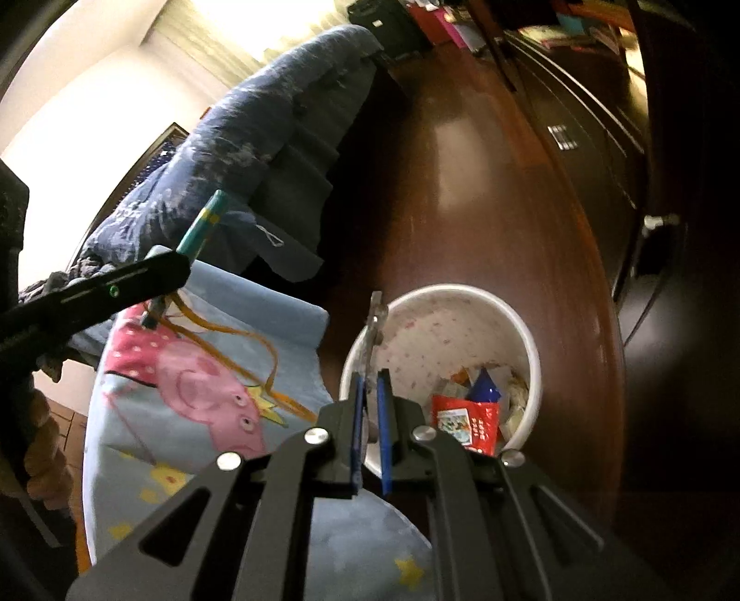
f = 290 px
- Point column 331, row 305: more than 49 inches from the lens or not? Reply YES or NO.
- NO.
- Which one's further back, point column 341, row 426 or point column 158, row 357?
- Point column 158, row 357.
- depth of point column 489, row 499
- 2.4 inches.
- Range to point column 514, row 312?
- 9.6 inches.
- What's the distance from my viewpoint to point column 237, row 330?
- 14.1 inches.
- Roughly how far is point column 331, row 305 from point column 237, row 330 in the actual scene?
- 17.4 inches.
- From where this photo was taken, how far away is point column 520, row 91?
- 24.5 inches.
